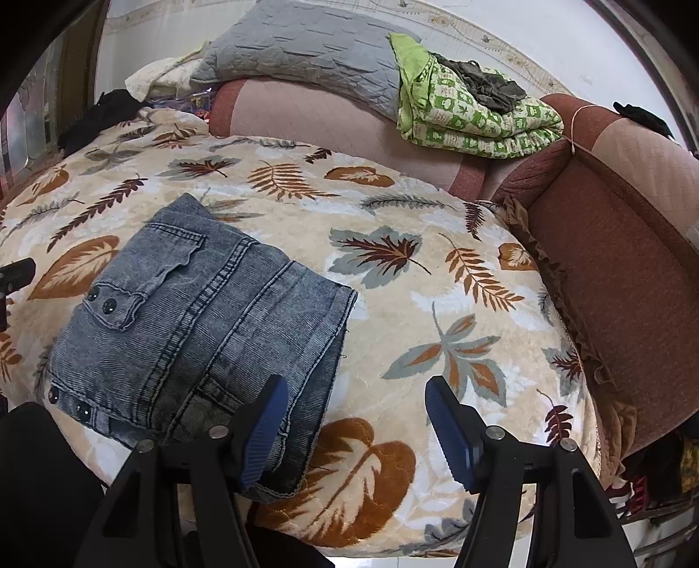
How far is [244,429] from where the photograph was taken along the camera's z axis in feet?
0.25

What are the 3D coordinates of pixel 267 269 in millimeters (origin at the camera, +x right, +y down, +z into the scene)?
(-74, -33, 219)

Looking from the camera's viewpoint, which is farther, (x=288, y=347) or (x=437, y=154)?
(x=437, y=154)

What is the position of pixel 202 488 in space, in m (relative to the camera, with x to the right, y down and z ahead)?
(-0.039, 0.047, 0.050)

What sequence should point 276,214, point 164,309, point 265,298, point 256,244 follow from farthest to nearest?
point 276,214 → point 256,244 → point 265,298 → point 164,309

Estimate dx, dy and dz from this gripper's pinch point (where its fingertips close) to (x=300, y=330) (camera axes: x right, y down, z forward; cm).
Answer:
(-4.3, -2.0, 7.6)

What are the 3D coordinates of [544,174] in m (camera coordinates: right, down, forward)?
(0.560, -0.395, 0.570)

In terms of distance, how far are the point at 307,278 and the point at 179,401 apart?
0.488 ft

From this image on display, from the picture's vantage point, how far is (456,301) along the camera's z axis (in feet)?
1.16

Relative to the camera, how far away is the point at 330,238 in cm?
36.1

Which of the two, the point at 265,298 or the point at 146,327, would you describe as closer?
the point at 146,327

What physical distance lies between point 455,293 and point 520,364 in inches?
5.44

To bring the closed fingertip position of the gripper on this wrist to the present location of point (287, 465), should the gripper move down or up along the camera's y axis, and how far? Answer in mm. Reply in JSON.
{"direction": "down", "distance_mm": 65}

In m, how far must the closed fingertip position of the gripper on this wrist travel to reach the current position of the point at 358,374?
0.12

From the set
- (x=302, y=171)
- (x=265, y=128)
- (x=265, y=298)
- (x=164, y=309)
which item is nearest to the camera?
(x=164, y=309)

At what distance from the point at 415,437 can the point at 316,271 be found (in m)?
0.21

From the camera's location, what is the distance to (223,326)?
179 millimetres

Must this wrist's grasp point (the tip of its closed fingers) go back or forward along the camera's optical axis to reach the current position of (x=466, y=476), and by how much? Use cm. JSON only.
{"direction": "back", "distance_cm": 6.5}

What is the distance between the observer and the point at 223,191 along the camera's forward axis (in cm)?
36.8

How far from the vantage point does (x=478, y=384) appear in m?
0.27

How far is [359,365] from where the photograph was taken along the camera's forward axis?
9.78 inches

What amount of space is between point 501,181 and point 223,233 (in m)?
0.74

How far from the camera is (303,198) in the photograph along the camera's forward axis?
407 mm

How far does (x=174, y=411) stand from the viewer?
124mm

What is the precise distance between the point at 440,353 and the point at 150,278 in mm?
296

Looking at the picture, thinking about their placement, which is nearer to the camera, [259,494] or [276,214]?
[259,494]

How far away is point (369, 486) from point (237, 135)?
0.79m
